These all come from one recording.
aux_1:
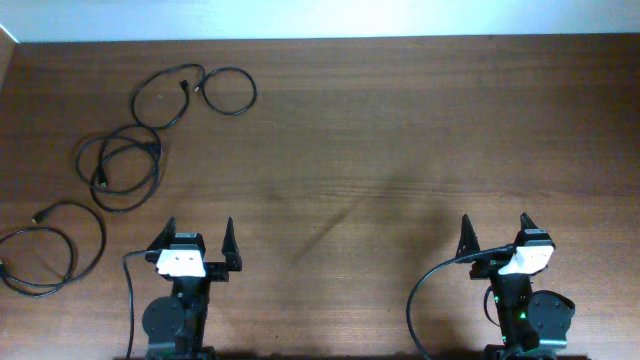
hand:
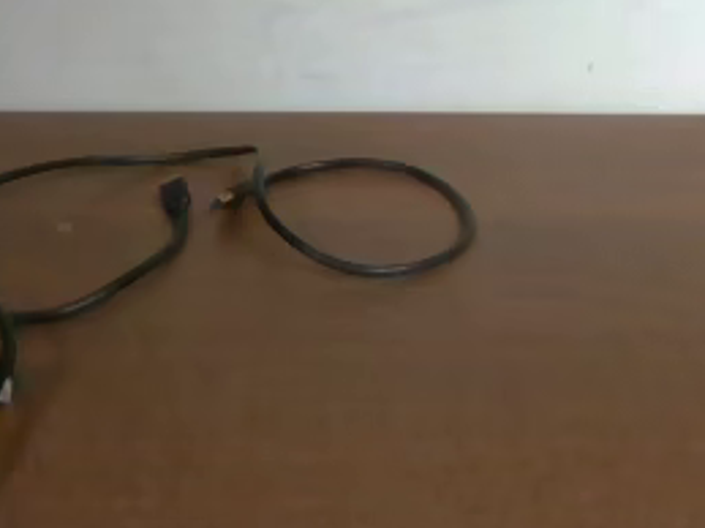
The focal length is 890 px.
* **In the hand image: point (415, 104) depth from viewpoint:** 24.5 inches
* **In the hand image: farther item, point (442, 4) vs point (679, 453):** point (442, 4)
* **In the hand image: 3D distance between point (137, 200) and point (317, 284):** 5.5 inches
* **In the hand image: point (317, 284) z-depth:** 17.4 inches
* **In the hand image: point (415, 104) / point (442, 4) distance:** 2.9 inches
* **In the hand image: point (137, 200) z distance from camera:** 20.5 inches
